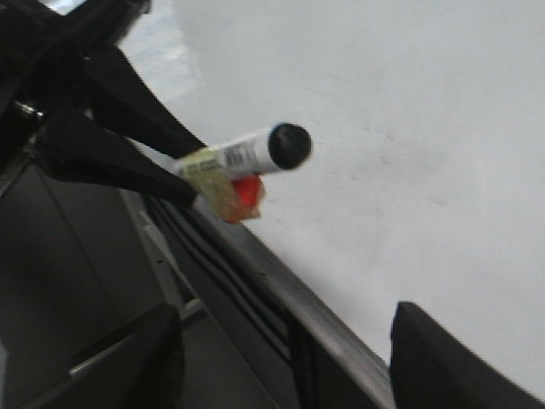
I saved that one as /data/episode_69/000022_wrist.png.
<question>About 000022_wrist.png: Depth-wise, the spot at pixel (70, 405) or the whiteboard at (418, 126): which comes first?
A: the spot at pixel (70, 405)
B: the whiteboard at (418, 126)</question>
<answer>A</answer>
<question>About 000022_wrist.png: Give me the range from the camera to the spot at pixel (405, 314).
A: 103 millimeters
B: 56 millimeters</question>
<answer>A</answer>
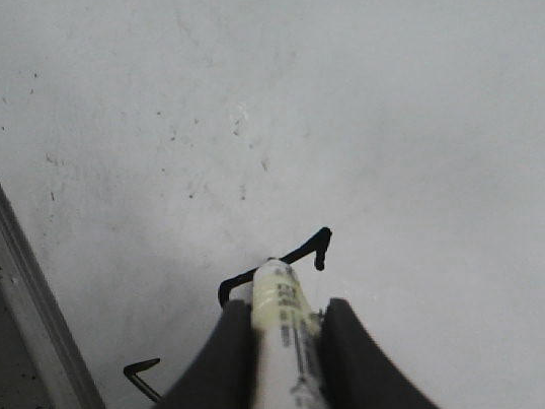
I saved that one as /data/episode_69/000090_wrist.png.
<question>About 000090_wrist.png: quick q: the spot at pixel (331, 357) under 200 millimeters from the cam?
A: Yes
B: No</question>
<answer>A</answer>
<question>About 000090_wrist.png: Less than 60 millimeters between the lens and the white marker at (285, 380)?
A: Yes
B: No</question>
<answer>B</answer>
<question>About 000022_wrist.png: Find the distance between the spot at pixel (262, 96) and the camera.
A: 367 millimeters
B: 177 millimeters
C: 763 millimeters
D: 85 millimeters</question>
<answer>A</answer>
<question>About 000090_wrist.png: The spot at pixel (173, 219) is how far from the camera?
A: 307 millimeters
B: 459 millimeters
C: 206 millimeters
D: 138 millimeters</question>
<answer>C</answer>
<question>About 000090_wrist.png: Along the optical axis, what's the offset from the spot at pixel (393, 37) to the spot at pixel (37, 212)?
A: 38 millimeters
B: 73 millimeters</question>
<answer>A</answer>
